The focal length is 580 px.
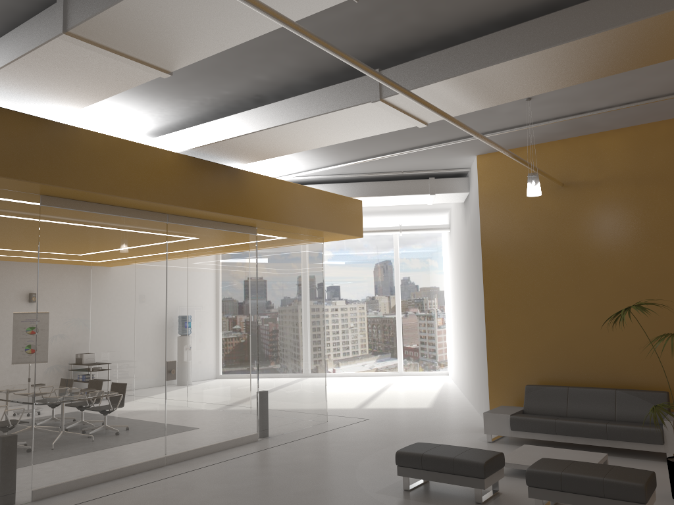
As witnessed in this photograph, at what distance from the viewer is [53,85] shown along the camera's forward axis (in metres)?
5.53

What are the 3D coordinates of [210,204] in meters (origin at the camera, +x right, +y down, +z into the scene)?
(-1.69, -0.65, 7.83)

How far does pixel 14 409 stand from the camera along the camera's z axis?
6.06 meters

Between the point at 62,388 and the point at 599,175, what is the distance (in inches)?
306

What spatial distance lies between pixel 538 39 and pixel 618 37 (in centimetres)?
62

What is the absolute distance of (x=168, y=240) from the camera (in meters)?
7.83

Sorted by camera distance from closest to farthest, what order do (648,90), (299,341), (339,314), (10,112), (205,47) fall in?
(205,47), (10,112), (648,90), (299,341), (339,314)

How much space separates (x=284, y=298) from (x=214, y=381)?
6.30ft

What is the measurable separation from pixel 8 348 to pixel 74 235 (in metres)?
1.42

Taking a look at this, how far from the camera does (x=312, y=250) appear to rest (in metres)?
10.3

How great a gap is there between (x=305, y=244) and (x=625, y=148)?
17.2 feet

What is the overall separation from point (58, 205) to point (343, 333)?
476 inches

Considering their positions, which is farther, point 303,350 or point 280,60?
point 303,350

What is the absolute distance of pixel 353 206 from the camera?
1063 cm

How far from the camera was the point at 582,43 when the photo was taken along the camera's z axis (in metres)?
4.82

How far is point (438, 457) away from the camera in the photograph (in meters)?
5.96

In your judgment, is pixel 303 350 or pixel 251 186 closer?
pixel 251 186

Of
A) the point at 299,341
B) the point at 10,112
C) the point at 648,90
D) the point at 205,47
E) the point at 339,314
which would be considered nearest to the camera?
the point at 205,47

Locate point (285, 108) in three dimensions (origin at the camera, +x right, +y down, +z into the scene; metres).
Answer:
(-0.58, -1.63, 6.59)

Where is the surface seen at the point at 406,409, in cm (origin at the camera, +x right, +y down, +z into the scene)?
(136, 308, 1145)

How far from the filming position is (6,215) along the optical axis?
6.16 m

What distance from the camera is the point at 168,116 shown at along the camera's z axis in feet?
24.9

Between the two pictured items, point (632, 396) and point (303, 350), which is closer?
point (632, 396)
